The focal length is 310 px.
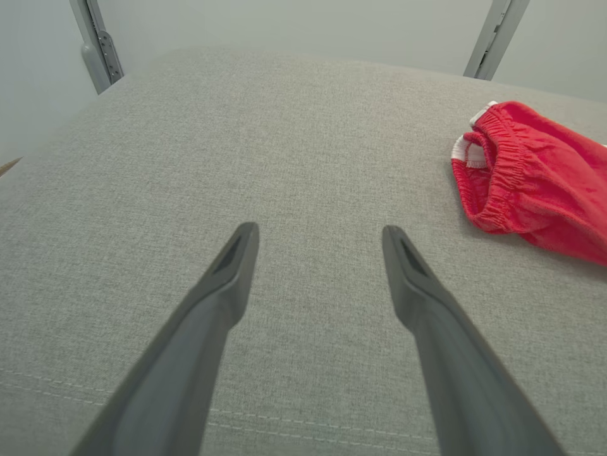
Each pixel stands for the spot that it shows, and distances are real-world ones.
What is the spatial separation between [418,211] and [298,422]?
0.166 m

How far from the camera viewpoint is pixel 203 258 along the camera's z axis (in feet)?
0.684

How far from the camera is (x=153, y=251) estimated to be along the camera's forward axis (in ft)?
0.689

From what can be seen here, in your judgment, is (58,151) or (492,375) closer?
(492,375)

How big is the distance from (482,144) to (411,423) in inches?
8.13

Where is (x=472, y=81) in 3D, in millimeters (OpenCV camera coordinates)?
(240, -208, 420)

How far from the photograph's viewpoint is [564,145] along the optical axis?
20.6cm

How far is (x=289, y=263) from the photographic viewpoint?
8.20 inches

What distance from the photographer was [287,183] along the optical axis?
0.249 meters

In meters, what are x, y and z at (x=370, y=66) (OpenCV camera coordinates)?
(0.095, -0.228, 0.425)

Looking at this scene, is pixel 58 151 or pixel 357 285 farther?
pixel 58 151

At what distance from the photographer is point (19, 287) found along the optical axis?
193 mm

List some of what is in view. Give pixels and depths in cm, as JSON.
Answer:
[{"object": "waistband", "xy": [497, 170], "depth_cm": 20.6}]

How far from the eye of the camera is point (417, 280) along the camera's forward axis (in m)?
0.078

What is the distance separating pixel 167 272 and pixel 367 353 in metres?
0.135

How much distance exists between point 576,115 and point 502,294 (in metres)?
0.330

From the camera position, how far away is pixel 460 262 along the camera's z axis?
21.4 cm
